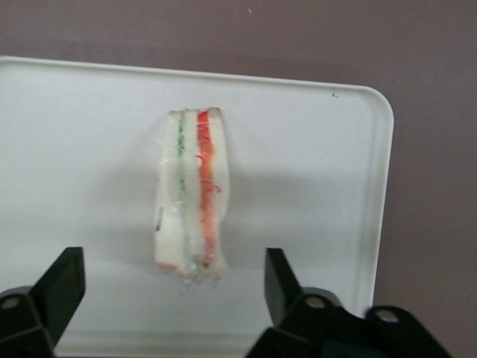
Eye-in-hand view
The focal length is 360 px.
The camera sees the tray at a depth of 31 cm.
Taking its longest dimension, the sandwich measures about 15 cm.
A gripper closing on the sandwich needs an opening of about 6 cm.
From the tray seen at (x=46, y=156) to the sandwich seen at (x=193, y=194) it is 14 cm.
